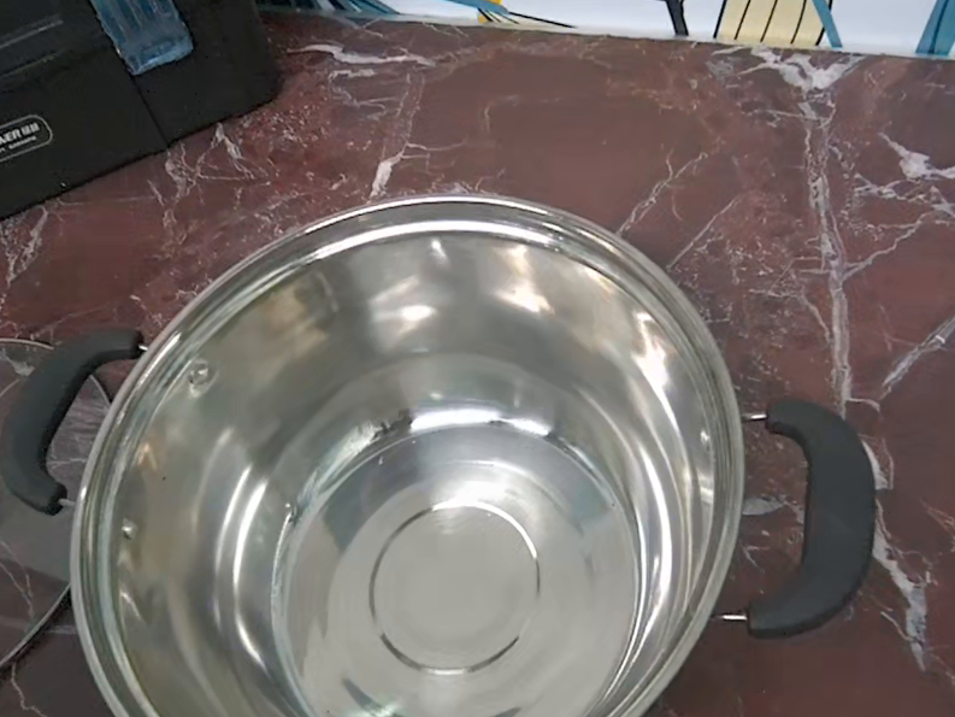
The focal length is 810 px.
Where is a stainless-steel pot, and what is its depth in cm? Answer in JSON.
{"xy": [406, 528], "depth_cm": 43.1}
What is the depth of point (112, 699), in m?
0.277
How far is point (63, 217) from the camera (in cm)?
60.1
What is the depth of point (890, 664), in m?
0.362
